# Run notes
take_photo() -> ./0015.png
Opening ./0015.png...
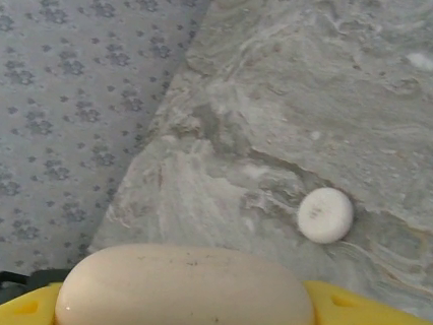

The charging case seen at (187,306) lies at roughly 6.9 centimeters from the camera.
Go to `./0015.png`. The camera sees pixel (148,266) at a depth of 7.3 centimeters.
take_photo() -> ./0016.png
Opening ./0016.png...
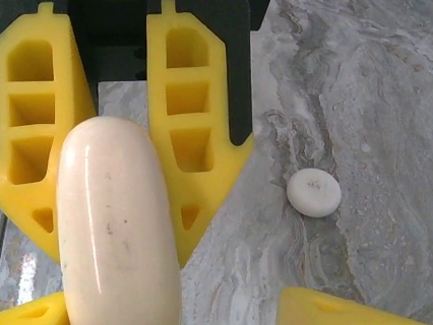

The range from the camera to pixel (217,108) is 10.2 centimeters.
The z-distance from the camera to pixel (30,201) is 9.1 centimeters.
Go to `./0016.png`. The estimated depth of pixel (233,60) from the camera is 10.6 centimeters.
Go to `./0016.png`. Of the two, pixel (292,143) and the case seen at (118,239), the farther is pixel (292,143).
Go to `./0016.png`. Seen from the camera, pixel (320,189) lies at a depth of 37.7 centimeters.
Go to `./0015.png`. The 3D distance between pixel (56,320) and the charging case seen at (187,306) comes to 2.7 centimeters.
